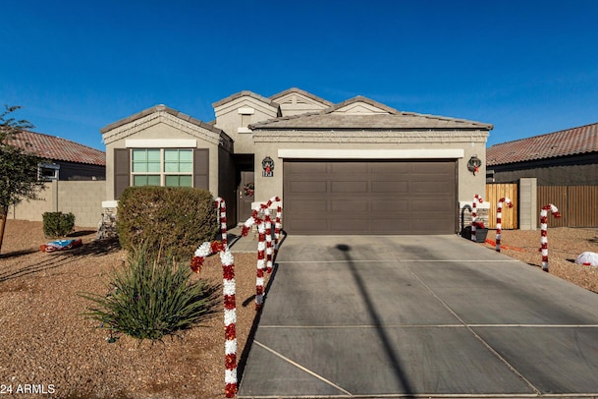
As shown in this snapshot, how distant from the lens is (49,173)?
1840cm

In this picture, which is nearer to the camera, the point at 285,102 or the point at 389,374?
the point at 389,374

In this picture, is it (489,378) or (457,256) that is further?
(457,256)

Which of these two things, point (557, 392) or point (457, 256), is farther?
point (457, 256)

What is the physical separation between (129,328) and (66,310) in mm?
1485

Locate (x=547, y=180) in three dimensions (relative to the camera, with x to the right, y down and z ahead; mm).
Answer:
(14444, -1125, 18403)

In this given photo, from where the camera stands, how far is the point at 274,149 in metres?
10.5

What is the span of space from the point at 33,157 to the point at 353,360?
6.50 meters

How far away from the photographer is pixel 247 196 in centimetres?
1352

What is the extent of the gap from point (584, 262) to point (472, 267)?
270 centimetres

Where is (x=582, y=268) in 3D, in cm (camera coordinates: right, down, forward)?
(604, 147, 675)

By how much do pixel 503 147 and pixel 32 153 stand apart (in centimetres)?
2896

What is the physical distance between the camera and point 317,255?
7.82 meters

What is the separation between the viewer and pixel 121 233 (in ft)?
22.6

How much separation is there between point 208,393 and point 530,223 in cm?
1397

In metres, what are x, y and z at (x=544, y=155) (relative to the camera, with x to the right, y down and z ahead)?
(14.55, -2.60, 18.75)

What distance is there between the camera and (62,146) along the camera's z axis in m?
21.6

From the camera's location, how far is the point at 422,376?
3.01 m

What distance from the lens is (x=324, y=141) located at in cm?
1049

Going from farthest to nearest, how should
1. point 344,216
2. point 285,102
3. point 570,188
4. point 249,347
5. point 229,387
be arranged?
point 285,102 → point 570,188 → point 344,216 → point 249,347 → point 229,387

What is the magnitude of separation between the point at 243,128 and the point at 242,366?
1159cm

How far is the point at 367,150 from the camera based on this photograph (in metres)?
10.5

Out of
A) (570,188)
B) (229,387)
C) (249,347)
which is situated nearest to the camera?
(229,387)
